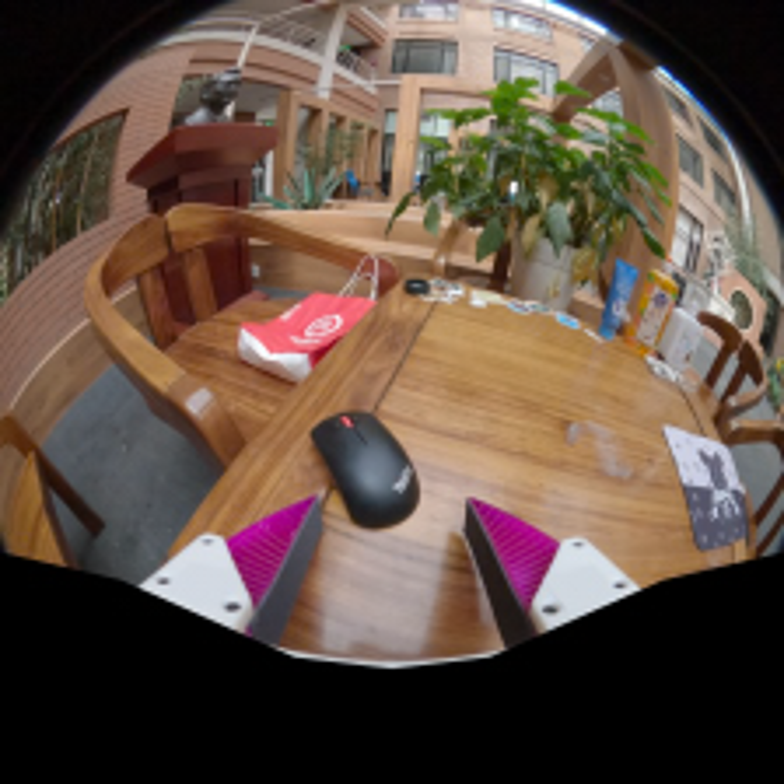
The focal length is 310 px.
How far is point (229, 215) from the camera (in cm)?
70.4
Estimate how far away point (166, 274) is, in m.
1.131
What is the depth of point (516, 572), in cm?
8.8
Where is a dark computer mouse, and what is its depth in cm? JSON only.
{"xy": [376, 481], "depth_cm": 19.4}
